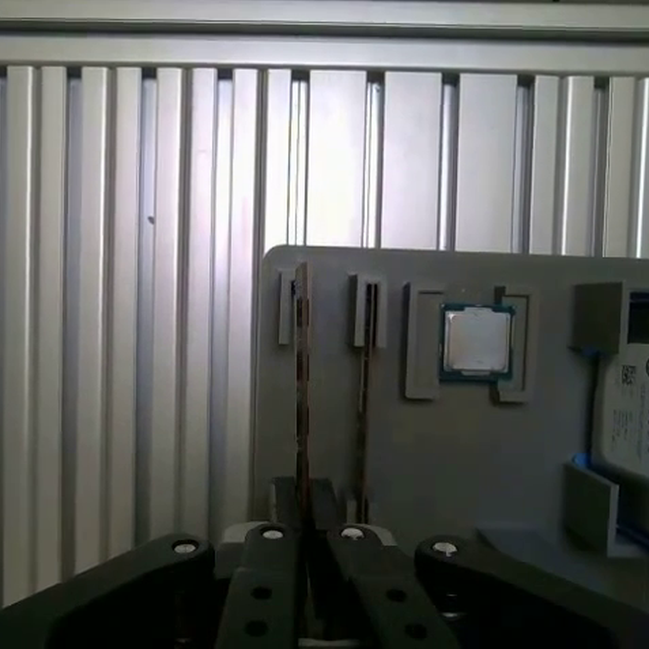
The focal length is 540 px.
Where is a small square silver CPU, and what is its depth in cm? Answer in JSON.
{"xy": [476, 332], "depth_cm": 26.4}
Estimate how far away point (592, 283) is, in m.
0.26
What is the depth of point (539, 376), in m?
0.28
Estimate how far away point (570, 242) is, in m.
0.28
